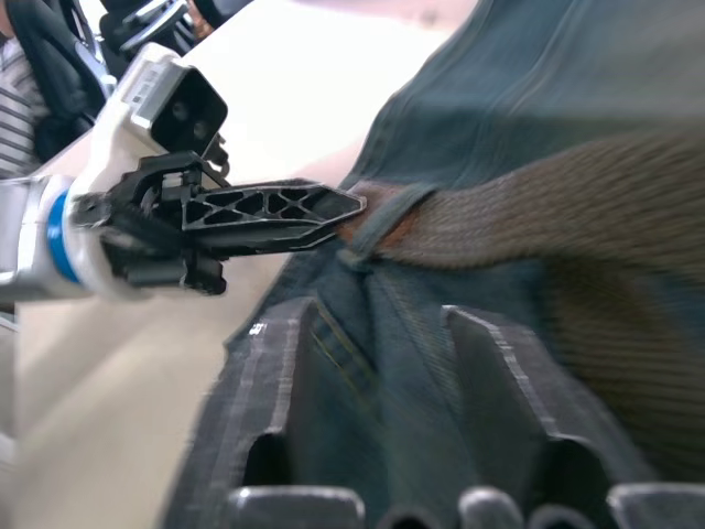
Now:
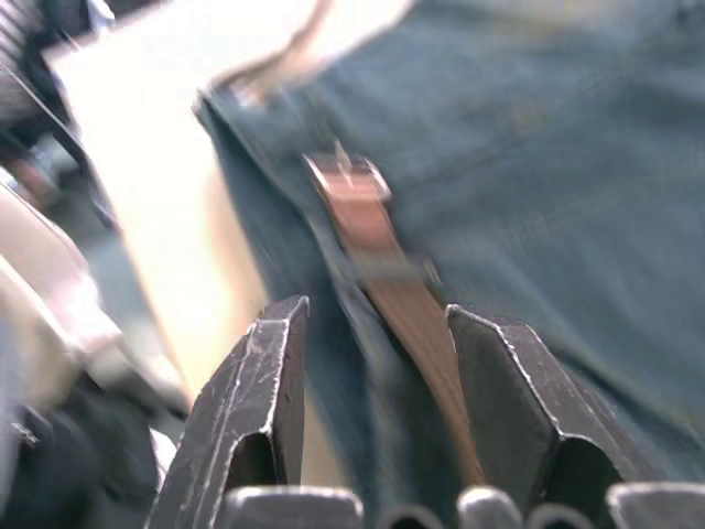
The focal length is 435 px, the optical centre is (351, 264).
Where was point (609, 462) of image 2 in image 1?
on the gripper
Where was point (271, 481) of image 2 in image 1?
on the gripper
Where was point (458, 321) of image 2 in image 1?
on the gripper
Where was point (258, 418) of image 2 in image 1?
on the gripper
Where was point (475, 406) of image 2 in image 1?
on the gripper
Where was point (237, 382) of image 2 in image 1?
on the gripper
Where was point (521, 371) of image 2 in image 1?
on the gripper
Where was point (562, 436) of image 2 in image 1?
on the gripper
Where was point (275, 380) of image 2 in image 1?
on the gripper
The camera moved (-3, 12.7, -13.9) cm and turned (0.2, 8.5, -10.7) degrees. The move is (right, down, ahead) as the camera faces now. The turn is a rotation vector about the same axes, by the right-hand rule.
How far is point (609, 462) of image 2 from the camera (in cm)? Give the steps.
Match in image 1: it moves with the camera, so can't triangulate
Depth ≈ 5.6 cm
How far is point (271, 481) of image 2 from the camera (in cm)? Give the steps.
Match in image 1: it moves with the camera, so can't triangulate
Depth ≈ 6.2 cm
